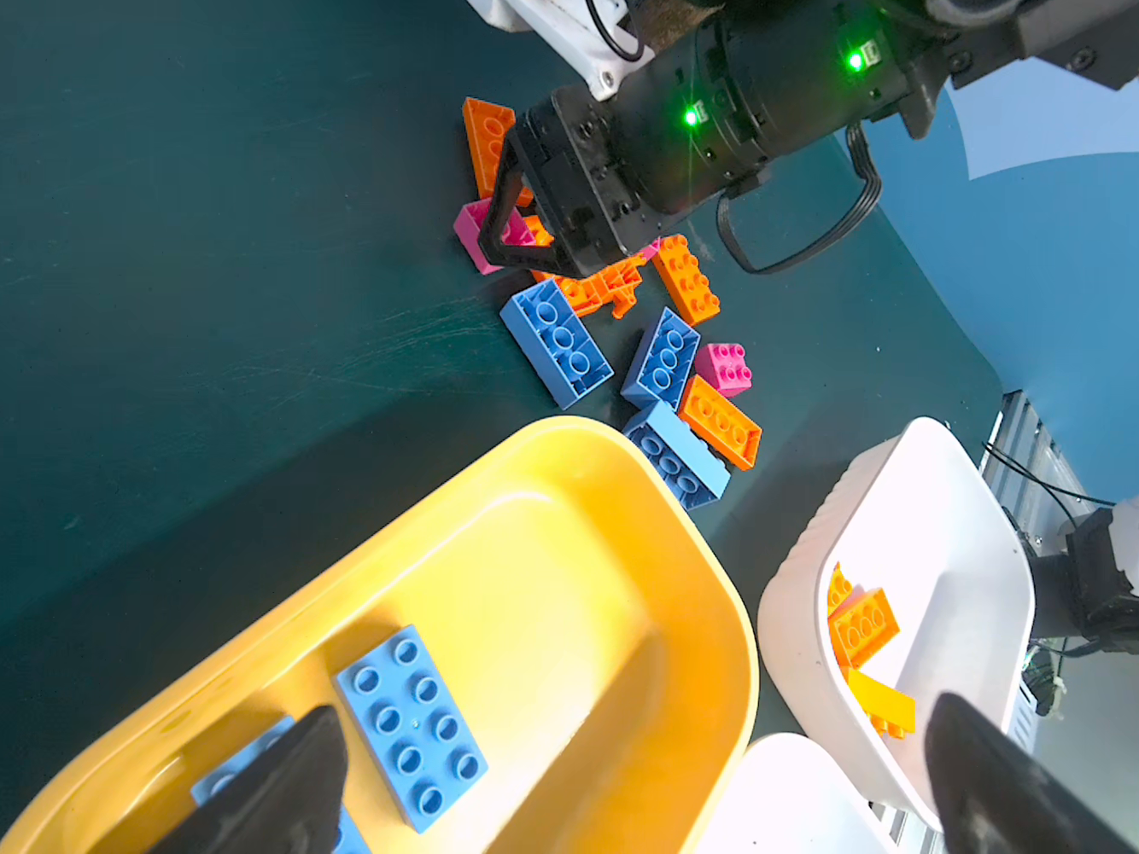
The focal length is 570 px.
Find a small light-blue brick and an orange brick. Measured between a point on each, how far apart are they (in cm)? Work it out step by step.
Small light-blue brick: pixel (654, 429), depth: about 32.6 cm
Orange brick: pixel (676, 265), depth: about 40.7 cm
Offset across the image: about 10.4 cm
Depth offset = 40.7 - 32.6 = 8.1 cm
Total distance = sqrt(offset across the image^2 + depth offset^2) = sqrt(10.4^2 + 8.1^2) = 13.2 cm
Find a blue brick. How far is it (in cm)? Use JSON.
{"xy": [426, 752], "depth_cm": 21.9}
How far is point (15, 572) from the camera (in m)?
0.190
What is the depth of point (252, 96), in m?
0.287
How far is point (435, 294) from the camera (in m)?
0.308
